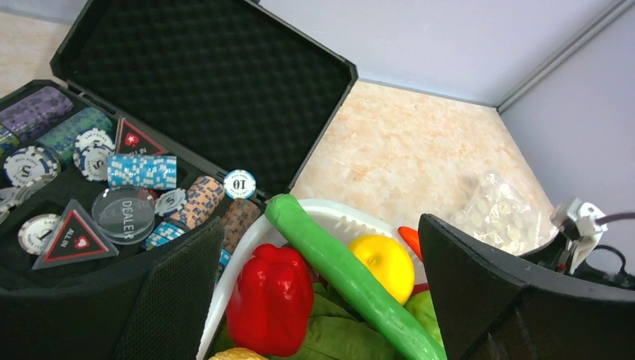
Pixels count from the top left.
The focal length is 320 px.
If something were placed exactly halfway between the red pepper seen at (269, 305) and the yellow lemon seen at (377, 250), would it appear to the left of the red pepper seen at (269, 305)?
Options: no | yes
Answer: no
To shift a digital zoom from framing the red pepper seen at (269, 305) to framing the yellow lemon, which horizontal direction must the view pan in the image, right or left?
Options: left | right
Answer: right
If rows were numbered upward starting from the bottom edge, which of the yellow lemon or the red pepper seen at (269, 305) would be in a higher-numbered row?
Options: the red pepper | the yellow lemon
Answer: the yellow lemon
